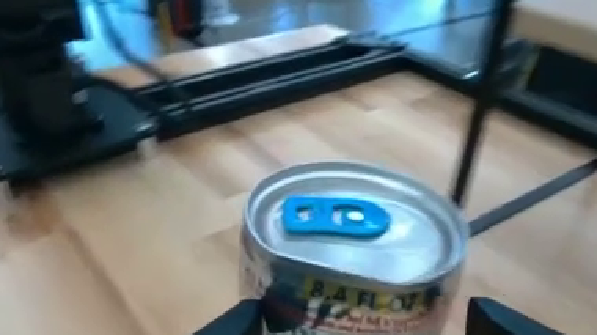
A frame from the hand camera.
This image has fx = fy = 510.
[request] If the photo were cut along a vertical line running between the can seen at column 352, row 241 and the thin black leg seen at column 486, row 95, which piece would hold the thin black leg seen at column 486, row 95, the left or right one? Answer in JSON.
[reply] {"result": "right"}
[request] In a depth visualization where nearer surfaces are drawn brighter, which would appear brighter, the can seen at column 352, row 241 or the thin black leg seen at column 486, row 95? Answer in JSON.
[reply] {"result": "the can"}
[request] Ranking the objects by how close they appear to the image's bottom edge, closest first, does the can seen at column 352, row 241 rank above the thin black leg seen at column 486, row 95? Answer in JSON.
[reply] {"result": "yes"}
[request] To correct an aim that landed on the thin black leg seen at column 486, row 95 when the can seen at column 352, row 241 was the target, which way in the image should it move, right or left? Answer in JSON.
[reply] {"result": "left"}
